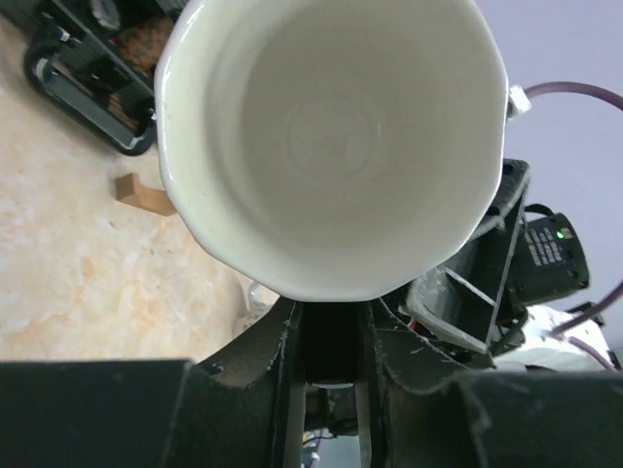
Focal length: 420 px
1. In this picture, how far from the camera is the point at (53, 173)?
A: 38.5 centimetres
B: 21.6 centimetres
A
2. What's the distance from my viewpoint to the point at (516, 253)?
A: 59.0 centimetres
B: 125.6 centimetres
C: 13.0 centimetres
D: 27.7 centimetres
D
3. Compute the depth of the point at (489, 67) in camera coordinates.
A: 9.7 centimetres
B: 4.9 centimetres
A
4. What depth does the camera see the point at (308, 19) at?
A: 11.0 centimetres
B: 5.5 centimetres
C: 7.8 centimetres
A
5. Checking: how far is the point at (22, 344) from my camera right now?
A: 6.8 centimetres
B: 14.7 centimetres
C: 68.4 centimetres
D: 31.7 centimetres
D
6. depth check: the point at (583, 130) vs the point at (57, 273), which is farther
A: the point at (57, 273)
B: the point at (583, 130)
B
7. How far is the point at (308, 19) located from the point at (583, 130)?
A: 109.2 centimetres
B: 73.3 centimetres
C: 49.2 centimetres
B
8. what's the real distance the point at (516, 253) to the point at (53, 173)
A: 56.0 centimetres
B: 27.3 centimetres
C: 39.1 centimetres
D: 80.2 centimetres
C
